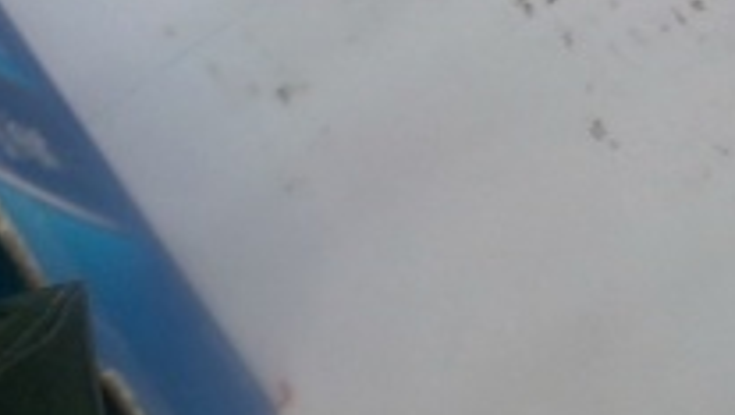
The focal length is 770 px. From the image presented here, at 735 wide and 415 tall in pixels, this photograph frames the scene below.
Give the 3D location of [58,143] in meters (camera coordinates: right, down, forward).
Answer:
(-0.111, -0.022, 0.283)

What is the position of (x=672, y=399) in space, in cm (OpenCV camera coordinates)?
(14.2, 9.0, 35.0)

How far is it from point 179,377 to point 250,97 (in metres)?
0.155

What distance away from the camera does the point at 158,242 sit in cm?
34.0

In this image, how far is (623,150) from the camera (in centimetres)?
35.9

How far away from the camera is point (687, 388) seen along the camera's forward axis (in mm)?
351

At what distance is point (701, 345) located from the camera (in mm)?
353

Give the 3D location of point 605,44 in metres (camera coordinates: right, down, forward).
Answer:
(0.109, -0.074, 0.363)

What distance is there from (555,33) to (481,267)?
113 millimetres

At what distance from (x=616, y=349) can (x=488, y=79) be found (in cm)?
13.8

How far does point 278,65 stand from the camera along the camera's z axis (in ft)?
1.172

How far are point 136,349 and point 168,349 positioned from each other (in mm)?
34

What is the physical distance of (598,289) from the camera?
0.353 meters

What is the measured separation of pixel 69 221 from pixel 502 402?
209 millimetres

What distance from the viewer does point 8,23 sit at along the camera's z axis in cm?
34.0

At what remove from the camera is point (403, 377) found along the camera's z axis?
348 millimetres

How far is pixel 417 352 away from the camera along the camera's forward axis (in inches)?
13.73

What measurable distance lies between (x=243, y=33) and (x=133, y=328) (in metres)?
0.174
